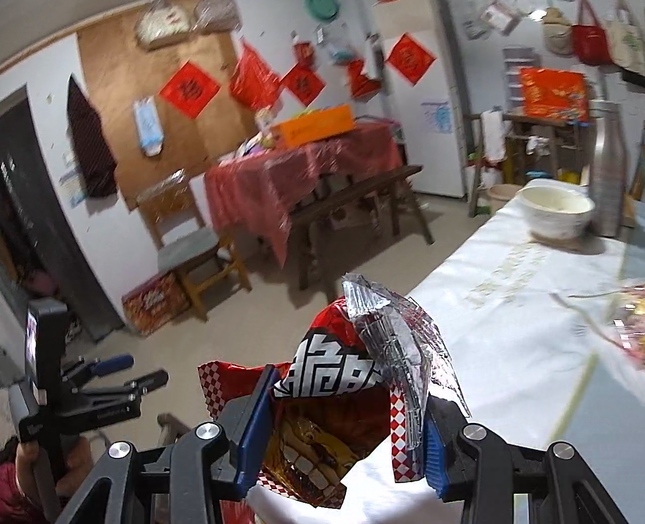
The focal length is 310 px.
Check whether the distance from the camera to the snack bag at pixel x=329, y=405 exceeds 4.3cm.
Answer: yes
Check whether the distance from the camera to the table at pixel x=517, y=354 exceeds 30cm.
Answer: no
Check whether the distance from the camera to the spot at pixel x=398, y=203 exceeds 100cm.
Answer: yes
Check whether the distance from the camera to the spot at pixel x=198, y=388 exceeds 51cm.
Answer: yes
Check whether the distance from the camera to the spot at pixel x=158, y=437 exceeds 40cm.
Answer: yes
Check whether the distance from the camera to the spot at pixel x=469, y=394 exceeds 9cm.
Answer: yes
Can you estimate how far the snack bag at pixel x=329, y=405 is from the table at pixel x=517, y=354? (Unit: centimeters) Round it. Reply in plain English.
Answer: I'd say 21cm.
How far does the spot at pixel x=251, y=166 lie from the point of view of this shot? (Unit: centimeters) Round it. Reply in plain English.
Answer: That's 143cm.
